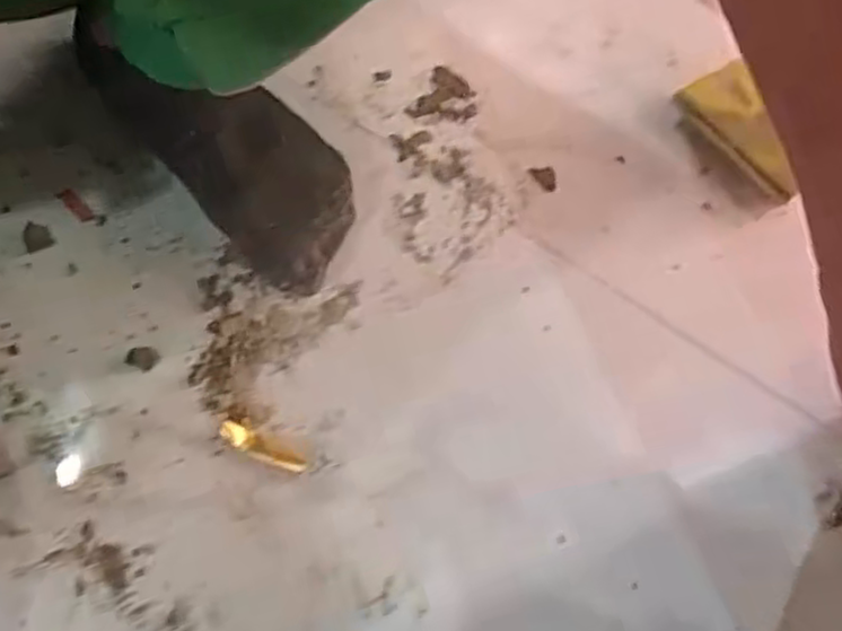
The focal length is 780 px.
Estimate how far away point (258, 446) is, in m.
0.463
